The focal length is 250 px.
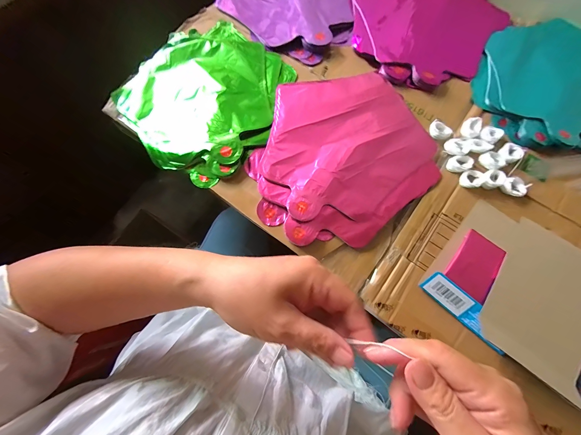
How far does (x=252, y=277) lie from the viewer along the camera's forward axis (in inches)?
6.98

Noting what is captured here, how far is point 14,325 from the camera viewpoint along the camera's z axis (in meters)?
0.19

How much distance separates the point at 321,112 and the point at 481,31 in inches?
13.00

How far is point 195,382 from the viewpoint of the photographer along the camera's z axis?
250 mm

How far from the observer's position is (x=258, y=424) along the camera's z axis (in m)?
0.25

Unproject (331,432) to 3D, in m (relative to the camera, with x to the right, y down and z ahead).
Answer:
(0.048, 0.253, 0.298)

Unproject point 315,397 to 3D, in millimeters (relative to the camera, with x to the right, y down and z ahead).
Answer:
(34, 245, 346)

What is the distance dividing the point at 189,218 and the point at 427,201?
0.98 metres

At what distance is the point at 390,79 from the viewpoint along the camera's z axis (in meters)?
0.40

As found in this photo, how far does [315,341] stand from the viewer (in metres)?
0.17

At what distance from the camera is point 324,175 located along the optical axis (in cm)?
34.2

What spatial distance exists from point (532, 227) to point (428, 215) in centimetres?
13.2

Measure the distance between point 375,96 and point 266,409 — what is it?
0.43 metres

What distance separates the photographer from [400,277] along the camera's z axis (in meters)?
0.32

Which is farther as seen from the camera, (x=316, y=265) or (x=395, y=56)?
(x=395, y=56)

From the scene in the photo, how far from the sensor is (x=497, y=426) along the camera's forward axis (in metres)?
0.14

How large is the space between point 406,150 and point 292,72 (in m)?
0.22

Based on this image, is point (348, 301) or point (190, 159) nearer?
point (348, 301)

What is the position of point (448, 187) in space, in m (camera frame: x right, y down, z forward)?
(0.217, -0.042, 0.348)

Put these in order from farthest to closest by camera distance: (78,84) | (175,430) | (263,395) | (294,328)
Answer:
(78,84) > (263,395) > (175,430) > (294,328)

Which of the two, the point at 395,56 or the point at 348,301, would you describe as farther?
the point at 395,56

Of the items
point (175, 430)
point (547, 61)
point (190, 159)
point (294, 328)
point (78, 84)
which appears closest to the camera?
point (294, 328)

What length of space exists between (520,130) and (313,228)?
1.107 feet
